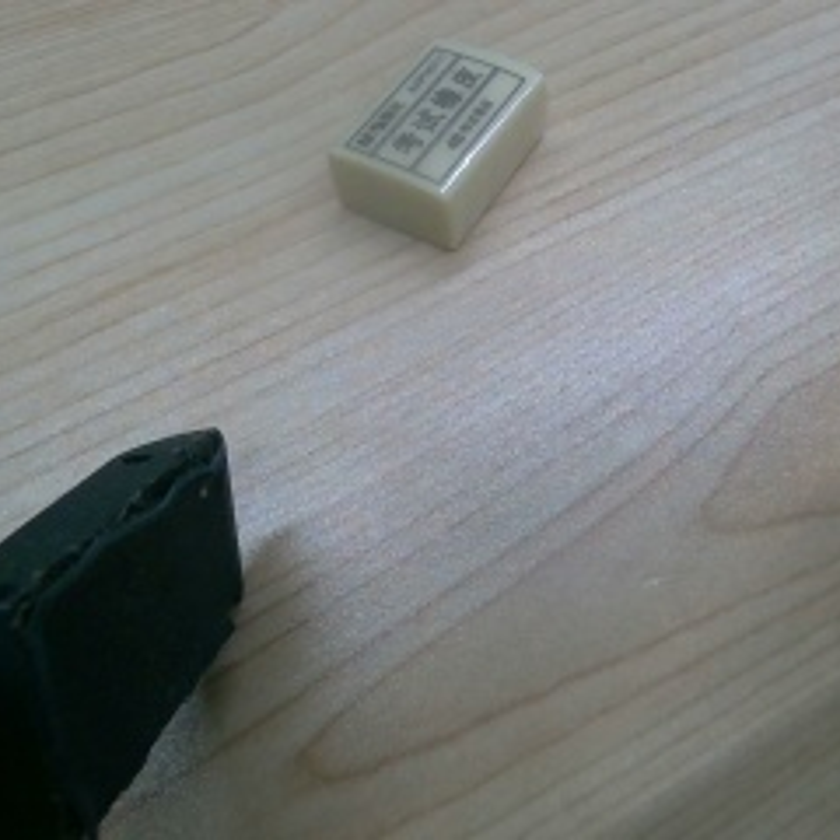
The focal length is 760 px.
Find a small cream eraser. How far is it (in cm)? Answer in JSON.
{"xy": [425, 166], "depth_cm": 11.5}
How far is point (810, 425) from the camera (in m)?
0.11
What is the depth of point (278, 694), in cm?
9.3
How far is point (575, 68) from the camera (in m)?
0.14
